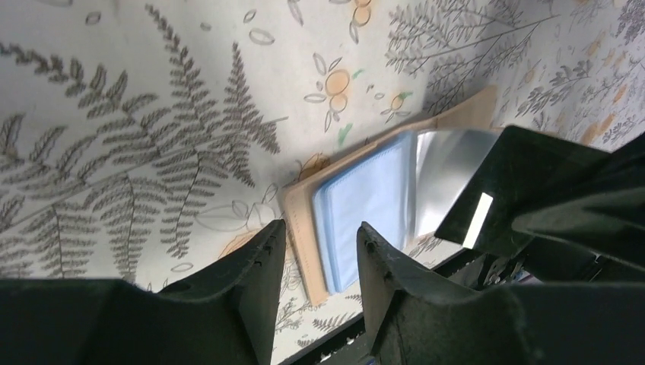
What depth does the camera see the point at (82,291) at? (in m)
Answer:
0.033 meters from the camera.
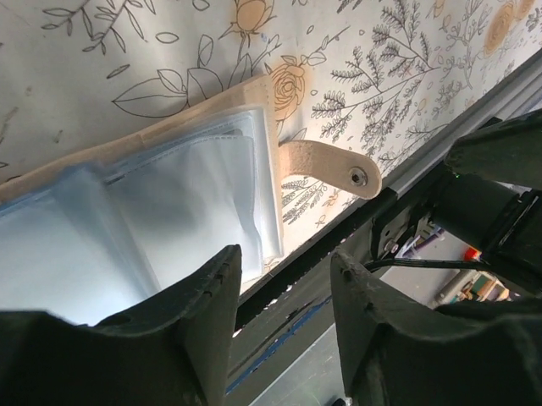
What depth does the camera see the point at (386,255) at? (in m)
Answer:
0.346 meters from the camera.
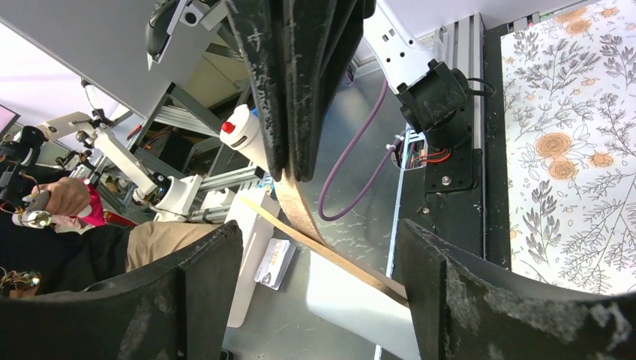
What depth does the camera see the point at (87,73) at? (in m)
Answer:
1.770 meters from the camera.
